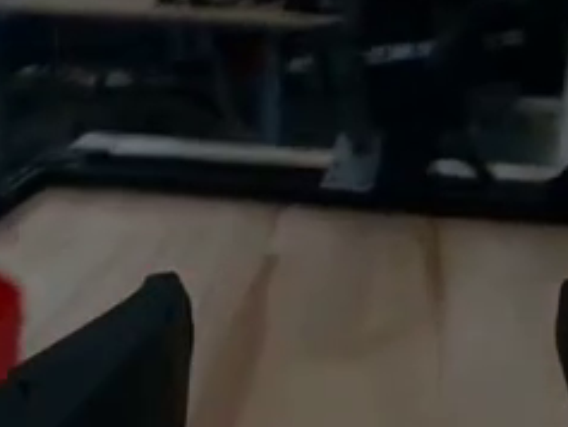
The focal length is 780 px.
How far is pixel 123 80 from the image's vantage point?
152.16 inches

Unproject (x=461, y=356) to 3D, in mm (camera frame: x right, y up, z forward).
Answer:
(117, -93, 507)

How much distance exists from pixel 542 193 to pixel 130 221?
392mm

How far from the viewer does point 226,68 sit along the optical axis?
374.7cm

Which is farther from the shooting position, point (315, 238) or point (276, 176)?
point (276, 176)

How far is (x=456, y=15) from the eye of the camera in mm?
539

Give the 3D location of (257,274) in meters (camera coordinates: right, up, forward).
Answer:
(-0.020, -0.047, 0.613)

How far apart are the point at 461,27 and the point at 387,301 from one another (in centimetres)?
20.5

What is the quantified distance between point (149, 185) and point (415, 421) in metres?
0.437

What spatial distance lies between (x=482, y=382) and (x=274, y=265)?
0.697 ft

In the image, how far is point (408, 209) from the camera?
74.8cm

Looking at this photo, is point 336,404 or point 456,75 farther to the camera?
point 456,75

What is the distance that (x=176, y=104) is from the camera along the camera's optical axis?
3863mm

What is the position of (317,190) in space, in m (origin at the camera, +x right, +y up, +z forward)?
(0.034, 0.023, 0.763)

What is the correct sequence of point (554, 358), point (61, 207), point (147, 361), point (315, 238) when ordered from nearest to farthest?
point (147, 361) → point (554, 358) → point (315, 238) → point (61, 207)

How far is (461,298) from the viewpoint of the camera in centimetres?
58.4

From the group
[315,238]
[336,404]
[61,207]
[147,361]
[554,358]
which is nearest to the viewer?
[147,361]

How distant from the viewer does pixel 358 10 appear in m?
0.568

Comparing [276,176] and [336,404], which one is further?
[276,176]

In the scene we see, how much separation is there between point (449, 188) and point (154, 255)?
0.301 m

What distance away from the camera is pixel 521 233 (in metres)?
0.706

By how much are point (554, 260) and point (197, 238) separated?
0.306 metres

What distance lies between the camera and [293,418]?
1.449 feet
